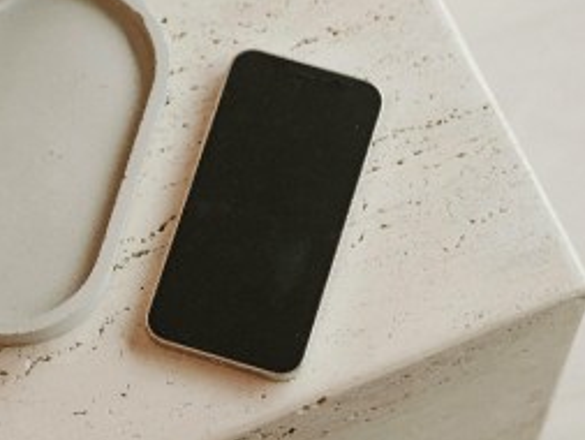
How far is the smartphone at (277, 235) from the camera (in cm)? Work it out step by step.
Opposite edges: (309, 64), (217, 362)
Actual size parallel to the image plane ≈ 15.6 cm
Apparent size = √((309 - 217)² + (362 - 64)²) = 312 px
Focal length ≈ 1790 px
Distance from the camera = focal length × actual size / apparent size = 1790 × 15.6 / 312 = 89.5 cm
